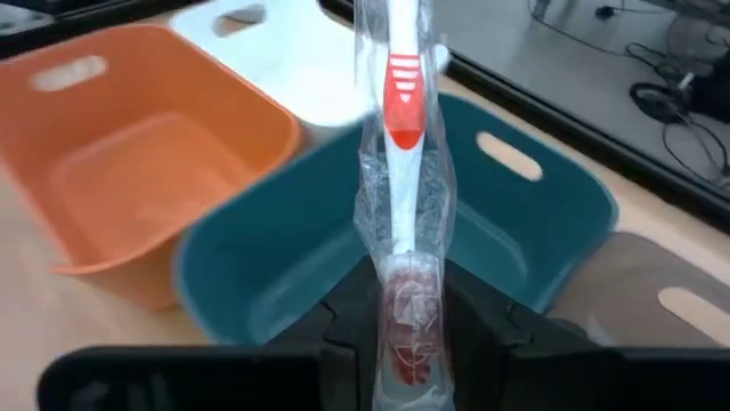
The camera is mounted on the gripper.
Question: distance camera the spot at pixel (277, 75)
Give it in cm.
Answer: approximately 37.6cm

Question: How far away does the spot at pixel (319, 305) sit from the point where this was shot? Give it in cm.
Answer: approximately 7.3cm

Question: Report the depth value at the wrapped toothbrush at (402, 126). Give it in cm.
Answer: approximately 11.4cm

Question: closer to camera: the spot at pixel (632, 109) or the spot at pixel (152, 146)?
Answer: the spot at pixel (152, 146)

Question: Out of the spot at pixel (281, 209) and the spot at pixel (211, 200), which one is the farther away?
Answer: the spot at pixel (211, 200)

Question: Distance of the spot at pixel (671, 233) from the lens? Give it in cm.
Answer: approximately 28.5cm

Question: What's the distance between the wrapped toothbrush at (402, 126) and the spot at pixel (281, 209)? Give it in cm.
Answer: approximately 11.5cm

